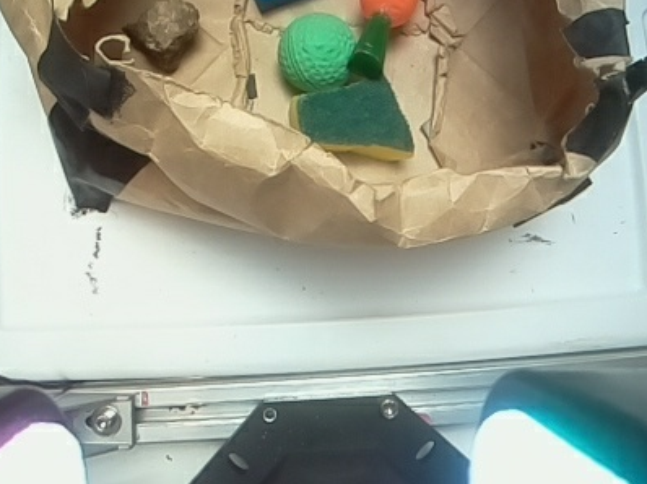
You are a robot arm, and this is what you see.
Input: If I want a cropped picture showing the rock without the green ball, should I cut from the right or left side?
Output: Right.
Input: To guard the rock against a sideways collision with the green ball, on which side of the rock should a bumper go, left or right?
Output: Right.
